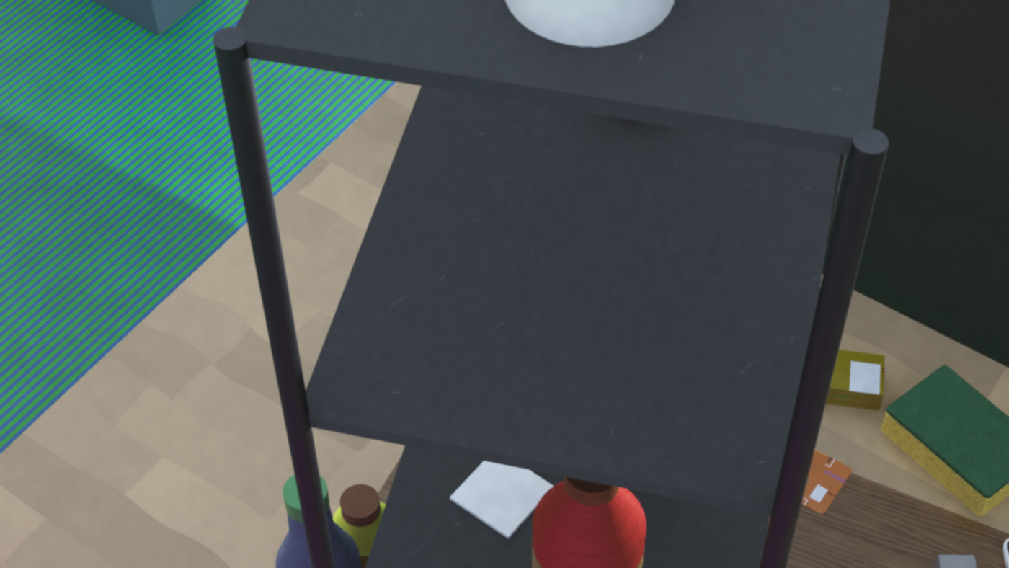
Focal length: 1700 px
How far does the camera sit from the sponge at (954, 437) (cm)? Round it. 140 centimeters
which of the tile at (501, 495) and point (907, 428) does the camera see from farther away Point (907, 428)
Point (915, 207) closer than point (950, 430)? No
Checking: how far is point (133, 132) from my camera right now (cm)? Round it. 260 centimeters
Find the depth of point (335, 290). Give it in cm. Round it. 155 centimeters
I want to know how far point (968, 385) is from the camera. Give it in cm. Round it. 143 centimeters
